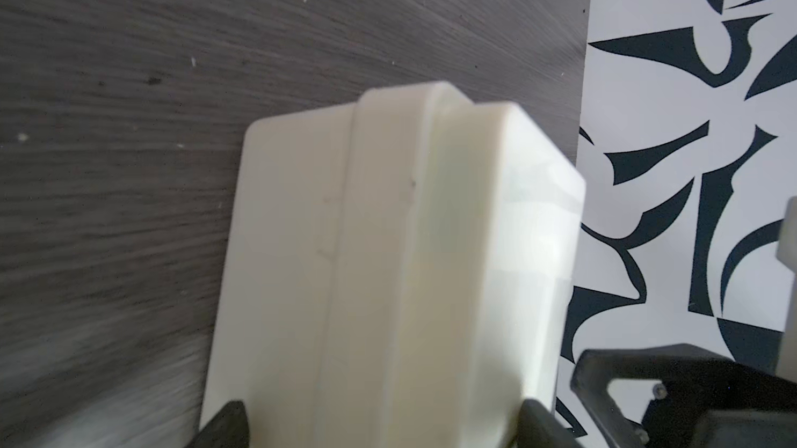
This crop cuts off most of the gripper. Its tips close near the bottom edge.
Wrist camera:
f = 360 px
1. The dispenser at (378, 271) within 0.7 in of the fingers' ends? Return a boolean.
false
